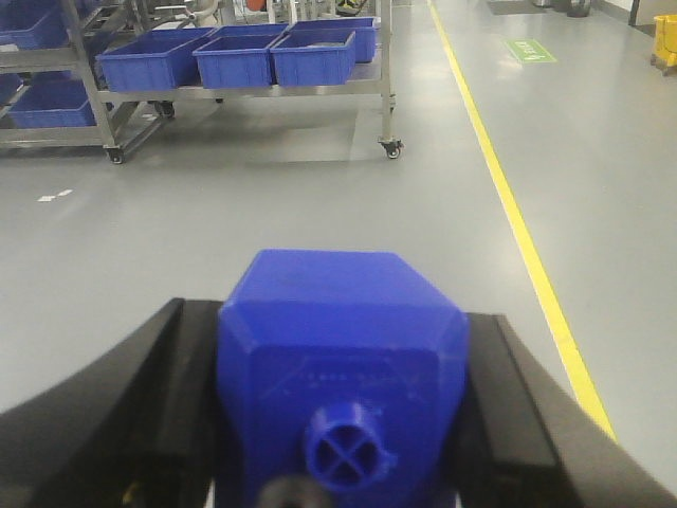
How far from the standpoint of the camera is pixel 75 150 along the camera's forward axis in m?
2.91

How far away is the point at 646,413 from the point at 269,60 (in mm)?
1954

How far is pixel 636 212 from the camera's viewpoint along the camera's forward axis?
202.6cm

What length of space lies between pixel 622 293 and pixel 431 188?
879 mm

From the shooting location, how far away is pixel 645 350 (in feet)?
4.65

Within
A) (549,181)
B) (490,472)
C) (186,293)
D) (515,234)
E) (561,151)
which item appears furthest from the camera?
(561,151)

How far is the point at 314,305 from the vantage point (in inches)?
3.45

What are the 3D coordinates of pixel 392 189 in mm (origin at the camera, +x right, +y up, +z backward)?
(301, 174, -2295)

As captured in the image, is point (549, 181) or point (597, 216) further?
point (549, 181)

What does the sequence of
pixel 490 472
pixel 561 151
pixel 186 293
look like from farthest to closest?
pixel 561 151 → pixel 186 293 → pixel 490 472

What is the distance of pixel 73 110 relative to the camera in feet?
9.25

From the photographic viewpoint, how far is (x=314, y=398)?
80 millimetres

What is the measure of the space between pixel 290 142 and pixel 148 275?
125.4cm

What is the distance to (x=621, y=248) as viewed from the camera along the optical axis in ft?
6.03

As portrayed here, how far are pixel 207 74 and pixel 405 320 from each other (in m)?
2.48

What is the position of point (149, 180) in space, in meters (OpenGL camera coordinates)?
(-0.851, 0.237, -2.536)

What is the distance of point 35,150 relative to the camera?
2934mm

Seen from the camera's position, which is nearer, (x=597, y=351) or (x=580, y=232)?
(x=597, y=351)

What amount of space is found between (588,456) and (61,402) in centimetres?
7.2

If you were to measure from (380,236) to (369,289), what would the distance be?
1930 mm

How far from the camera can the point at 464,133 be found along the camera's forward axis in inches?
109.16

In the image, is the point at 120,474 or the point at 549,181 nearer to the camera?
the point at 120,474

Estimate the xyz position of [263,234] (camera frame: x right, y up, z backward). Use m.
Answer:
(-0.243, -0.020, -2.065)
